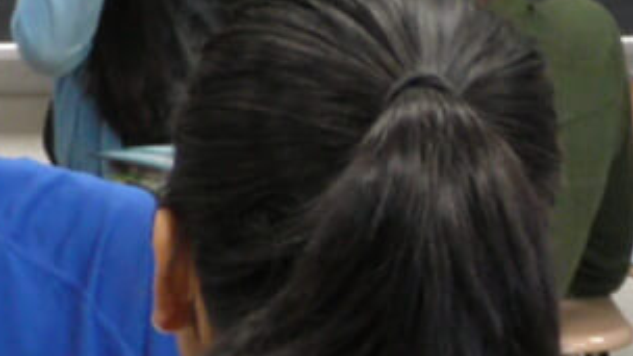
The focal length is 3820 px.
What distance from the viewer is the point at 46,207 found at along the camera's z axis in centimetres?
327

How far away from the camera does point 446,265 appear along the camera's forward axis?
5.73 feet

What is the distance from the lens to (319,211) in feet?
5.81

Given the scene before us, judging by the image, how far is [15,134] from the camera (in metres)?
7.72

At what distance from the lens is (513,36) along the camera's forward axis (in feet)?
6.31

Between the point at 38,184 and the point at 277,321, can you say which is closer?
the point at 277,321

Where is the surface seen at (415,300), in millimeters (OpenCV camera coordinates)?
(45, 56, 1748)

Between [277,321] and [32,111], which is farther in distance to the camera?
[32,111]

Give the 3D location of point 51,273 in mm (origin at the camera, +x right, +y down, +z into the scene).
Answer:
(-224, 81, 3223)

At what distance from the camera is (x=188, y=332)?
2092mm

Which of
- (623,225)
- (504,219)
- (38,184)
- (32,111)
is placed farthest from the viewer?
(32,111)

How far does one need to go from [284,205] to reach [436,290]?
0.13m

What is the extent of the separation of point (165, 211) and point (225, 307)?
92 millimetres

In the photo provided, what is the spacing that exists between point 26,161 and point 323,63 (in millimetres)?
1598

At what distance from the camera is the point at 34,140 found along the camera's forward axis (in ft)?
25.3

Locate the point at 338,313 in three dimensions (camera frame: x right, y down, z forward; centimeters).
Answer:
(1, 6, 177)

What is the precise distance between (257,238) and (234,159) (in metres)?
0.04

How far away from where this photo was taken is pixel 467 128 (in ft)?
5.78

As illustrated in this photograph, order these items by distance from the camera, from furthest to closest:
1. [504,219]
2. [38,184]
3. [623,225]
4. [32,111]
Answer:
[32,111] → [623,225] → [38,184] → [504,219]

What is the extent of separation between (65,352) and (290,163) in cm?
139

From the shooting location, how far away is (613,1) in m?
7.92

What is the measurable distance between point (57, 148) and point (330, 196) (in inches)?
170

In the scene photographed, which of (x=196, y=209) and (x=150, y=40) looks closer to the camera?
(x=196, y=209)
